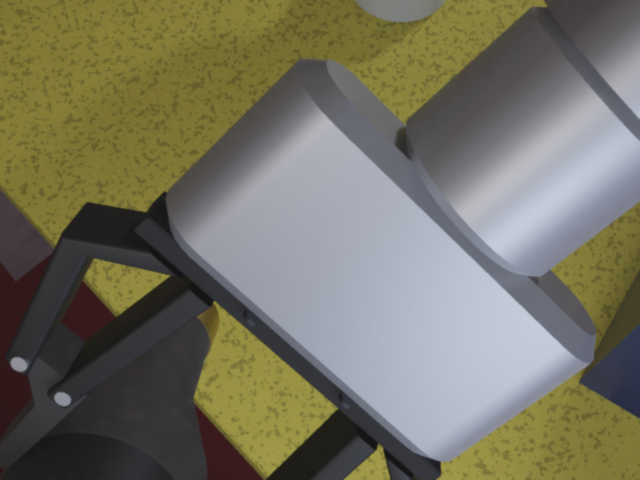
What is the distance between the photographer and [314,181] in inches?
8.51

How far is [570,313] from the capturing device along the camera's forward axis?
23.3cm

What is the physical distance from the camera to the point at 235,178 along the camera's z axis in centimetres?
22.0

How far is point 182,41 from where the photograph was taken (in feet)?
2.39

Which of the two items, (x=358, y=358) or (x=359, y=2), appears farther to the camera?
(x=359, y=2)

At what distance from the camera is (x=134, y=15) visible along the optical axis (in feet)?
2.42

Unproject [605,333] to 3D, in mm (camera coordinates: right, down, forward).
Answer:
(194, 63, 637)

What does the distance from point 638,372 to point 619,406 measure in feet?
0.21

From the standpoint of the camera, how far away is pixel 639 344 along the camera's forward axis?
0.53 meters

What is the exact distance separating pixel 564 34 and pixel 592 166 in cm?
2.9

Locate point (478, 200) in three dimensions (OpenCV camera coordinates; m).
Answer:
(0.034, -0.009, 0.204)

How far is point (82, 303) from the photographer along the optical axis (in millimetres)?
1515

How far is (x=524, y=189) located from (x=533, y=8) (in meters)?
0.04

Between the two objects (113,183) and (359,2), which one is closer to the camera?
(113,183)

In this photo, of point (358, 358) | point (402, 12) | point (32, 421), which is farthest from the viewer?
point (402, 12)

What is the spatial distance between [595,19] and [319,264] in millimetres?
83

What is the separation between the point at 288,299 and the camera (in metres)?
0.23

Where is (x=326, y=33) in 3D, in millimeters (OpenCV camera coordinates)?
(5, -161, 734)

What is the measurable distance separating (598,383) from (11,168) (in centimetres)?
43.5

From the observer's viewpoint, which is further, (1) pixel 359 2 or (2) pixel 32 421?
(1) pixel 359 2

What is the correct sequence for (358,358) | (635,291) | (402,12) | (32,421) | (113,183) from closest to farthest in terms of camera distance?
(358,358) → (32,421) → (635,291) → (113,183) → (402,12)

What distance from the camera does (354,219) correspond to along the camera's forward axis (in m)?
0.22

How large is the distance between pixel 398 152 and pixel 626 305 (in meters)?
0.44
